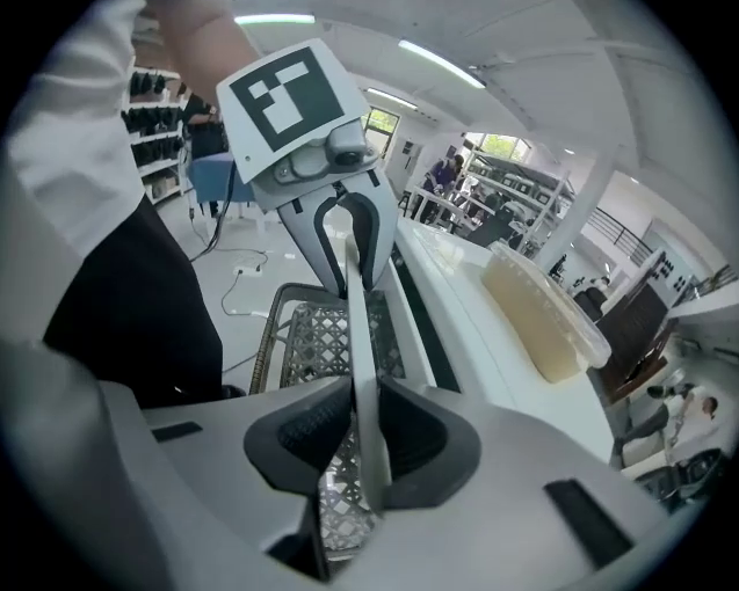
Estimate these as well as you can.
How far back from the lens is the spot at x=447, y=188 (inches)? 117.1 inches.
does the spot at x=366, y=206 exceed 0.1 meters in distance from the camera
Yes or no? Yes.
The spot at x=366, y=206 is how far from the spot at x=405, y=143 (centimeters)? 651.1 centimeters.
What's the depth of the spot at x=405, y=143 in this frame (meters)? 4.490 meters.
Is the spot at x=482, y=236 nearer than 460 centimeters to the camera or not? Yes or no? Yes.
